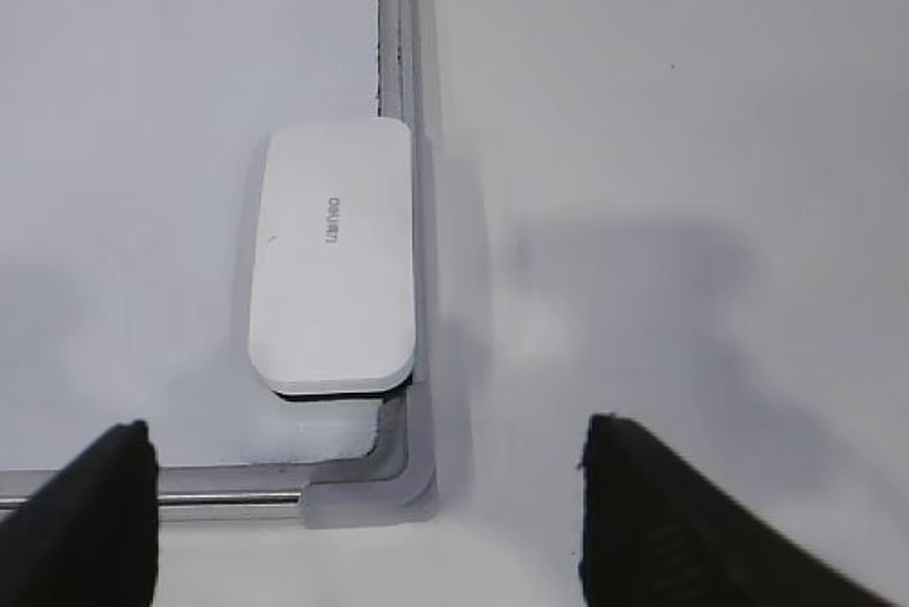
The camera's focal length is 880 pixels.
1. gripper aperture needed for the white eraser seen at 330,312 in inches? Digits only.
2.3
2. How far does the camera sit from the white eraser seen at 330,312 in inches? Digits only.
12.4
